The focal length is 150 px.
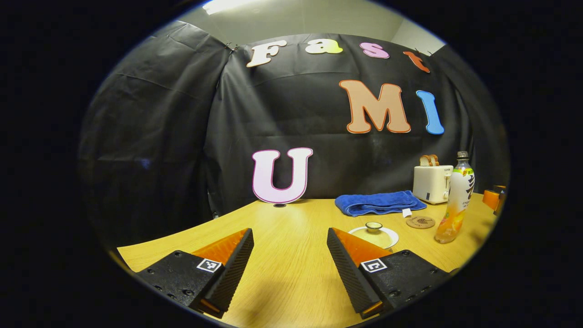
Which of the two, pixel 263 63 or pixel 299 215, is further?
pixel 263 63

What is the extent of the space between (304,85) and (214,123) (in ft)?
1.876

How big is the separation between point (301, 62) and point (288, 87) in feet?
0.715

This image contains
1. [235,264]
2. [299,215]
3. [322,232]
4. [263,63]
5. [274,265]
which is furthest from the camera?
[263,63]

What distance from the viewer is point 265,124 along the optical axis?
0.703 m

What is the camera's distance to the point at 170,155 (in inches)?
22.08

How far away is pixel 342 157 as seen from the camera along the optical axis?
625 millimetres

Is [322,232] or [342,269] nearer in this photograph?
[342,269]

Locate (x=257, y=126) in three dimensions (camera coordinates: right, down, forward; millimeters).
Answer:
(-171, -239, 714)

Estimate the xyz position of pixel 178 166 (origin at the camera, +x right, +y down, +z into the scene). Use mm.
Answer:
(-594, -1, 610)

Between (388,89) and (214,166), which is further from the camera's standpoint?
(214,166)

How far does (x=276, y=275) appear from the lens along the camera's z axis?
0.162 meters

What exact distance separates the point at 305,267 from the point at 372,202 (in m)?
0.380

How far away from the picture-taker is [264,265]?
0.191m

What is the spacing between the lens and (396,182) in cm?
56.7

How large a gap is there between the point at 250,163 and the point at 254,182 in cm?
12.8

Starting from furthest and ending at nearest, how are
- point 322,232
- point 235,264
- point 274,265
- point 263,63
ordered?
point 263,63 → point 322,232 → point 274,265 → point 235,264

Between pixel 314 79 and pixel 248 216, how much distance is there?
760 mm

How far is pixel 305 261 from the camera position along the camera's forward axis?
20.3 centimetres

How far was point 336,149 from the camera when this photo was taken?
0.627 meters

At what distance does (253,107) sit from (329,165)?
0.527 m

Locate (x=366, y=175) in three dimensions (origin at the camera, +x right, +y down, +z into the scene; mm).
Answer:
(352, 44, 608)

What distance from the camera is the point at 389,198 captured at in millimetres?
458
